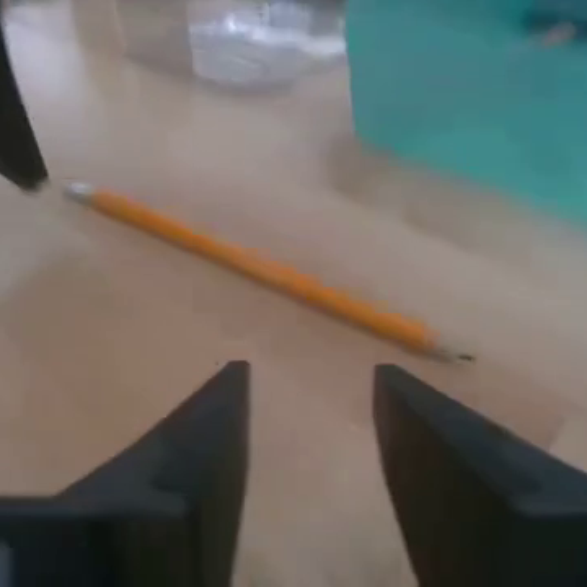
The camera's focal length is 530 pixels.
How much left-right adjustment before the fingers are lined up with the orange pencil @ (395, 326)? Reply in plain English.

The sideways correction needed to align the end effector with the orange pencil @ (395, 326) is 0.030 meters to the right.

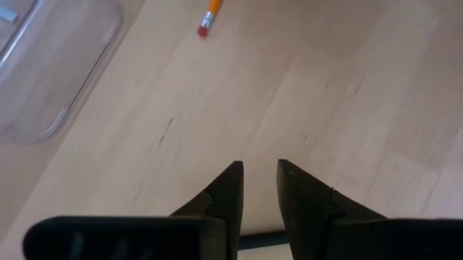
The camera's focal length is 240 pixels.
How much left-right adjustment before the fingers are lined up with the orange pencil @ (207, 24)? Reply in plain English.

The sideways correction needed to align the end effector with the orange pencil @ (207, 24) is 0.032 meters to the left.

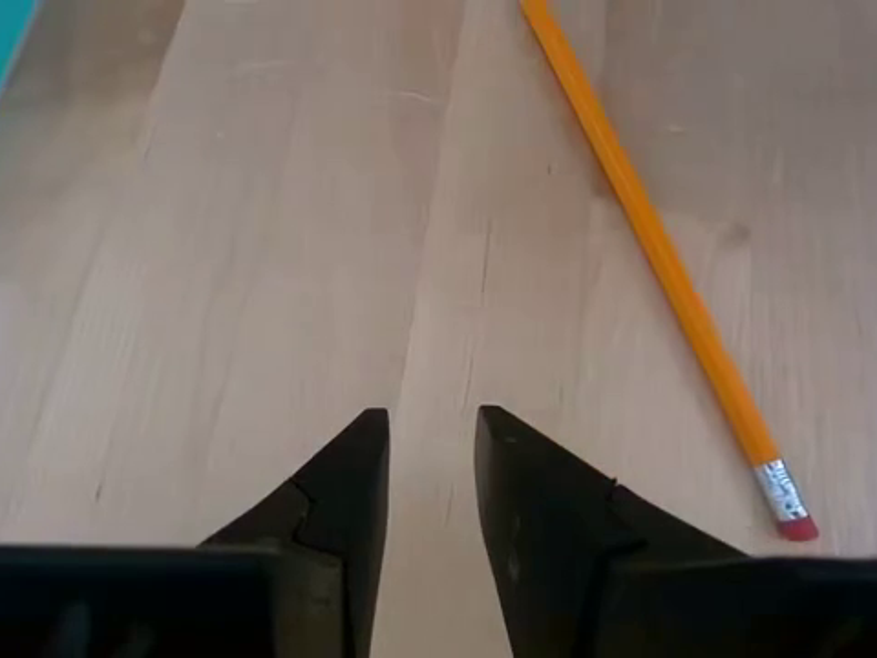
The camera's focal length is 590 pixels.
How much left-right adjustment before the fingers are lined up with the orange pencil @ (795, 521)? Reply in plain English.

The sideways correction needed to align the end effector with the orange pencil @ (795, 521) is 0.095 meters to the right.

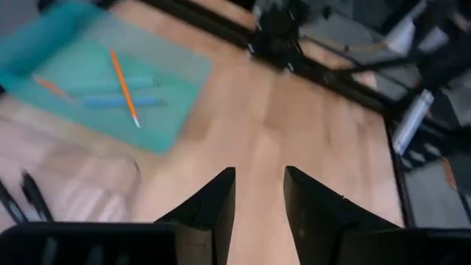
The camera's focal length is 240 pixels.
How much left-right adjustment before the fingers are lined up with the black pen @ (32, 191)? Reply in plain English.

The sideways correction needed to align the end effector with the black pen @ (32, 191) is 0.251 meters to the left.

